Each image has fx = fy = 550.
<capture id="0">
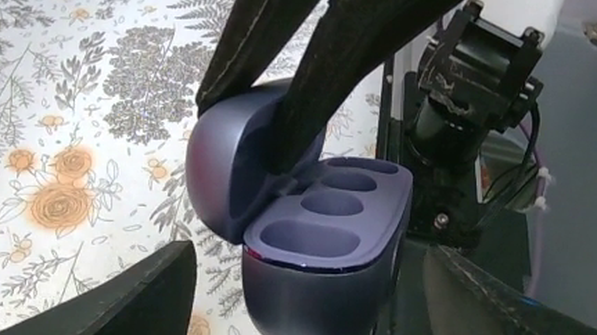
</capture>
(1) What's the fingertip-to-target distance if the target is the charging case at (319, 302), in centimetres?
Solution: 5.4
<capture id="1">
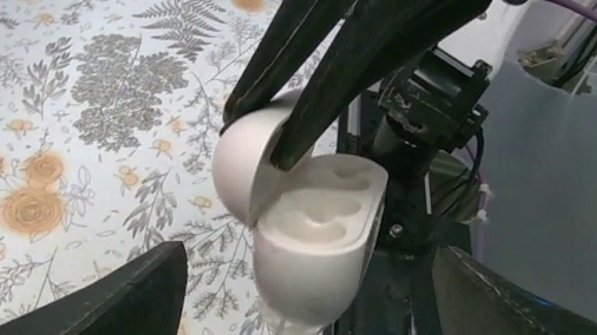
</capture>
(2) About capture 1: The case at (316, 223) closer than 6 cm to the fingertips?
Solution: yes
